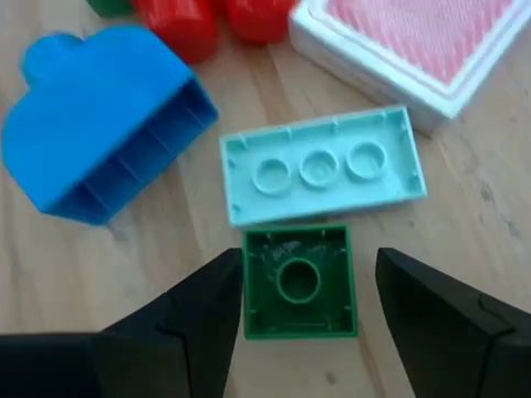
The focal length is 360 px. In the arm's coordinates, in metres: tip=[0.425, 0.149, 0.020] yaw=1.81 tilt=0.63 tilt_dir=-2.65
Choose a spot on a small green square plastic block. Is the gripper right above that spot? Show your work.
Small green square plastic block: pixel (297, 293)
Going straight down, the gripper lands at: (309, 262)
Gap right in the image ~ -0.004 m
Gap up in the image ~ -0.009 m
Image right, in the arm's axes = (cos(yaw), sin(yaw)) = (cos(1.81), sin(1.81)) = (-0.237, 0.972)
Image up, in the arm's axes = (-sin(yaw), cos(yaw)) = (-0.972, -0.237)
Move = gap right * image right + gap up * image up = -0.004 * (-0.237, 0.972) + (-0.009) * (-0.972, -0.237) = (0.010, -0.002) m
Target = tip + move = (0.425, 0.149) + (0.010, -0.002) = (0.435, 0.147) m
Length of the move = sqrt(0.010**2 + (-0.002)**2) = 0.010 m
Lined up (within 0.02 m)? 0.010 < 0.02, so yes
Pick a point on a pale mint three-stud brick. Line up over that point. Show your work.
Pale mint three-stud brick: pixel (323, 167)
Going straight down, the gripper lands at: (309, 262)
Gap right in the image ~ 0.004 m
Gap up in the image ~ 0.031 m
Image right, in the arm's axes = (cos(yaw), sin(yaw)) = (cos(1.81), sin(1.81)) = (-0.237, 0.972)
Image up, in the arm's axes = (-sin(yaw), cos(yaw)) = (-0.972, -0.237)
Move = gap right * image right + gap up * image up = 0.004 * (-0.237, 0.972) + 0.031 * (-0.972, -0.237) = (-0.031, -0.003) m
Target = tip + move = (0.425, 0.149) + (-0.031, -0.003) = (0.394, 0.146) m
Length of the move = sqrt((-0.031)**2 + (-0.003)**2) = 0.031 m
Lined up before the move (within 0.02 m)? 0.031 >= 0.02, so no
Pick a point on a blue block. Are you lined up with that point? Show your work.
Blue block: pixel (101, 122)
Going straight down, the gripper lands at: (309, 262)
Gap right in the image ~ -0.061 m
Gap up in the image ~ 0.041 m
Image right, in the arm's axes = (cos(yaw), sin(yaw)) = (cos(1.81), sin(1.81)) = (-0.237, 0.972)
Image up, in the arm's axes = (-sin(yaw), cos(yaw)) = (-0.972, -0.237)
Move = gap right * image right + gap up * image up = -0.061 * (-0.237, 0.972) + 0.041 * (-0.972, -0.237) = (-0.025, -0.069) m
Target = tip + move = (0.425, 0.149) + (-0.025, -0.069) = (0.400, 0.080) m
Length of the move = sqrt((-0.025)**2 + (-0.069)**2) = 0.073 m
Lined up (within 0.02 m)? 0.073 >= 0.02, so no
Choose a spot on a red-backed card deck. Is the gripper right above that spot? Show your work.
Red-backed card deck: pixel (423, 40)
Going straight down, the gripper lands at: (309, 262)
Gap right in the image ~ 0.039 m
Gap up in the image ~ 0.071 m
Image right, in the arm's axes = (cos(yaw), sin(yaw)) = (cos(1.81), sin(1.81)) = (-0.237, 0.972)
Image up, in the arm's axes = (-sin(yaw), cos(yaw)) = (-0.972, -0.237)
Move = gap right * image right + gap up * image up = 0.039 * (-0.237, 0.972) + 0.071 * (-0.972, -0.237) = (-0.078, 0.021) m
Target = tip + move = (0.425, 0.149) + (-0.078, 0.021) = (0.347, 0.170) m
Length of the move = sqrt((-0.078)**2 + 0.021**2) = 0.081 m
Lined up (within 0.02 m)? 0.081 >= 0.02, so no
